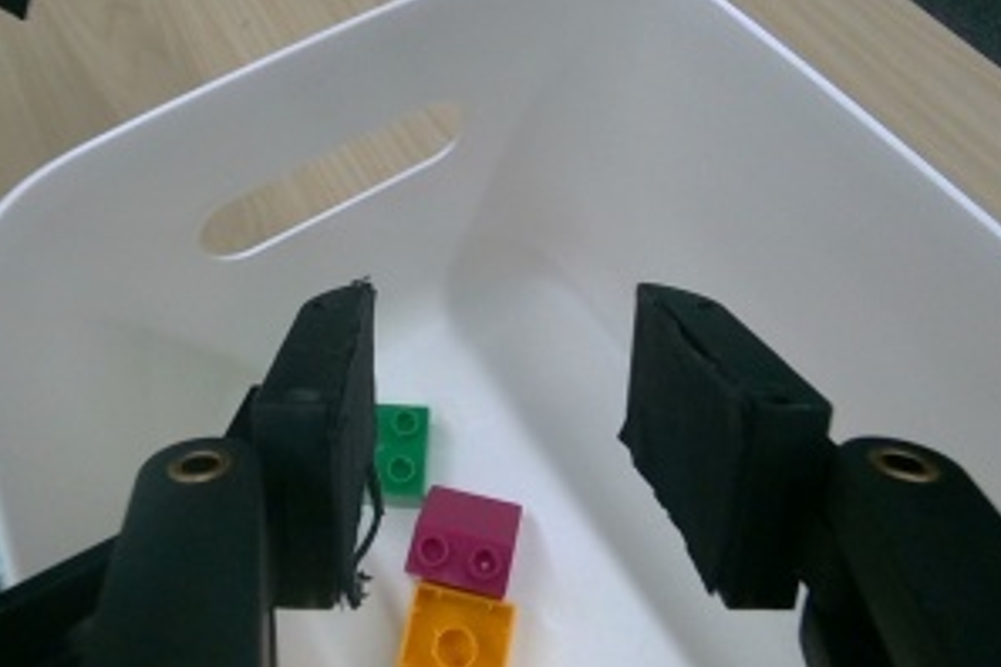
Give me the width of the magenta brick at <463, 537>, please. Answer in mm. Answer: 31
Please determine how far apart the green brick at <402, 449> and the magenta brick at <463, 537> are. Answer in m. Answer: 0.036
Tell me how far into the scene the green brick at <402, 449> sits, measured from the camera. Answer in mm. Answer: 247
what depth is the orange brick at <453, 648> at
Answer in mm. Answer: 220
